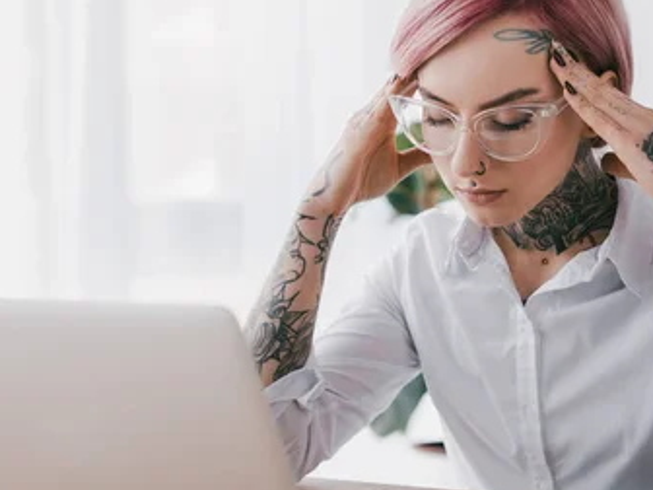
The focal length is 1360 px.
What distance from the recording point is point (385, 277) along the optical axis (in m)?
1.82

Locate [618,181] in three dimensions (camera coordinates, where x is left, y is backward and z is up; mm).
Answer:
(-368, -1691, 80)

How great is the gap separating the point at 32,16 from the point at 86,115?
0.90 feet

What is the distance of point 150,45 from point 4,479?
8.24 ft

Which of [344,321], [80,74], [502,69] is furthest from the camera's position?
[80,74]

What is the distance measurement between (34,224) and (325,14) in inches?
37.6

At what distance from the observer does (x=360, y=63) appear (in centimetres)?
367

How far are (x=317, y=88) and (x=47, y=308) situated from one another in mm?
2675

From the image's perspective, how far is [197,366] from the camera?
979 millimetres

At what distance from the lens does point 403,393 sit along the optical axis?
3248 millimetres

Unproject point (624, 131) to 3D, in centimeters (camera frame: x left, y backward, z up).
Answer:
(-33, -149, 13)

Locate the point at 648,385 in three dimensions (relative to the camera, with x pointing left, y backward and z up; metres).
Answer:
(-0.39, -1.62, -0.17)

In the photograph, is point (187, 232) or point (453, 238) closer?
point (453, 238)

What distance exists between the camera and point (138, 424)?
3.37ft

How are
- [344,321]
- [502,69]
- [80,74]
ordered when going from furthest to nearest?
[80,74] > [344,321] > [502,69]

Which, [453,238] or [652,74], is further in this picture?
[652,74]

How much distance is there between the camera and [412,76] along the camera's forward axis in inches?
62.5

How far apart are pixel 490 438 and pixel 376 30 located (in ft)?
7.00

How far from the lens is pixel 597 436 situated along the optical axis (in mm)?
1639

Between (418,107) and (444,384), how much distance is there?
1.32ft

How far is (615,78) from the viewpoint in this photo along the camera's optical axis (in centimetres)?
158

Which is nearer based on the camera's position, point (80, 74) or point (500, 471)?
point (500, 471)

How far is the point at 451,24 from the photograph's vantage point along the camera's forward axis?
1.51m
